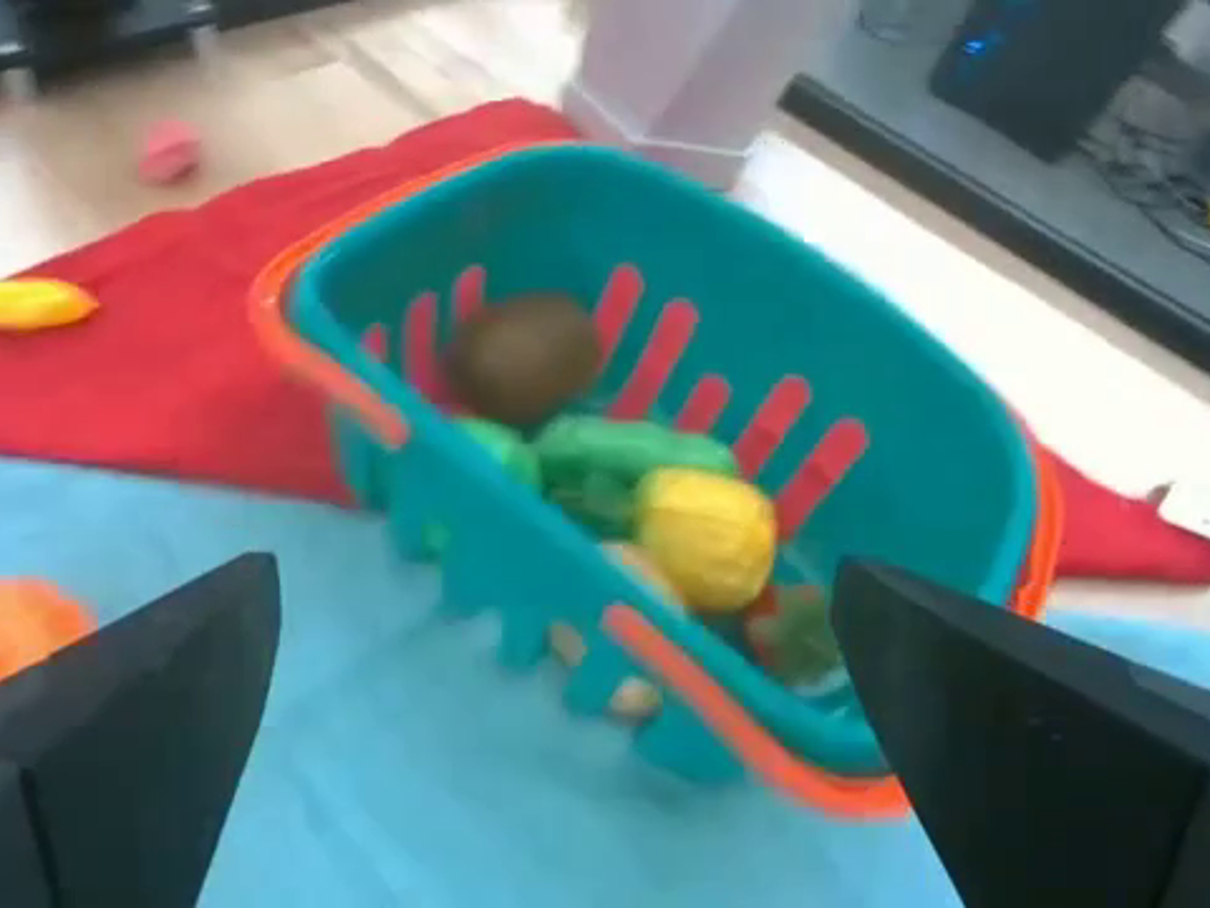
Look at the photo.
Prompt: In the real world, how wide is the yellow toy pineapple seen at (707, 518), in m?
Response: 0.047 meters

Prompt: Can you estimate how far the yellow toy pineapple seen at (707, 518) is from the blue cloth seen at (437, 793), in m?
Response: 0.125 meters

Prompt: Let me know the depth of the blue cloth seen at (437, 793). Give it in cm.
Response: 25.0 centimeters

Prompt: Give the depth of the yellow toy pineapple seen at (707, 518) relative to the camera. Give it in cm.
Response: 28.0 centimeters

